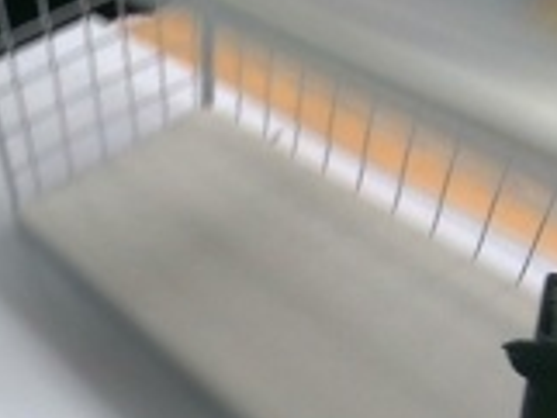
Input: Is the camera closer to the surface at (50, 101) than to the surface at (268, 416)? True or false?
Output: false
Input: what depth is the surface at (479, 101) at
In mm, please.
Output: 185 mm
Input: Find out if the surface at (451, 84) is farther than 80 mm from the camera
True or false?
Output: true
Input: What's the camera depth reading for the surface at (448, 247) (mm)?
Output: 424 mm
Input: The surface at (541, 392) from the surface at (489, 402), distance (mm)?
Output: 268 mm
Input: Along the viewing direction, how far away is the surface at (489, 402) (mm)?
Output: 347 mm
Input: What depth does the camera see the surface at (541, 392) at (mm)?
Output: 94 mm
